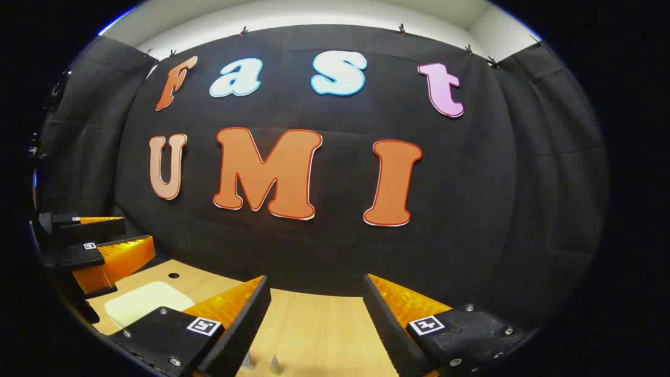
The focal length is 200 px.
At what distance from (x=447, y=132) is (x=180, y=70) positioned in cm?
118.1

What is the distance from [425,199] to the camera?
555 mm

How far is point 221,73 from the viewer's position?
55.1cm

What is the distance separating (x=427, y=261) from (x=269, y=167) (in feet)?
2.046

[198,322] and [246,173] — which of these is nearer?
[198,322]

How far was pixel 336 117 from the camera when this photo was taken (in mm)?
539

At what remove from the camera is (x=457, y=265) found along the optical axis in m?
0.577

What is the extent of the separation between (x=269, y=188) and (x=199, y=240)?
39.5cm

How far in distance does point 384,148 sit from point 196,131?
637 mm

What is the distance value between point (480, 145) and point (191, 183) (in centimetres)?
102.7

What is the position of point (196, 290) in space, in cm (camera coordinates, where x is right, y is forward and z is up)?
(-49.7, 49.6, -42.8)

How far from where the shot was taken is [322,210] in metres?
0.564

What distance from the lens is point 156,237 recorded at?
0.592 metres

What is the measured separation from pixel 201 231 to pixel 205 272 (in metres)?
0.235

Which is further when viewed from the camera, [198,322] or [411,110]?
[411,110]

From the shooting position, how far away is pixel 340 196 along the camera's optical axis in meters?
0.557

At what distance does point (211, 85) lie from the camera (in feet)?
1.806

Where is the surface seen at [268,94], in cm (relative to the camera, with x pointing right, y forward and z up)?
(-20.5, 54.3, 34.4)

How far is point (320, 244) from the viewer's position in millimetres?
585

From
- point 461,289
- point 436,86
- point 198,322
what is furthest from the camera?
point 461,289

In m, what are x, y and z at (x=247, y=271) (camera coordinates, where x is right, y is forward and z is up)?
(-0.317, 0.623, -0.354)

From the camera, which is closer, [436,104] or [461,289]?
[436,104]

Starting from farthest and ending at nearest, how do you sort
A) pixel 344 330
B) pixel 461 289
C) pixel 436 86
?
pixel 461 289, pixel 436 86, pixel 344 330
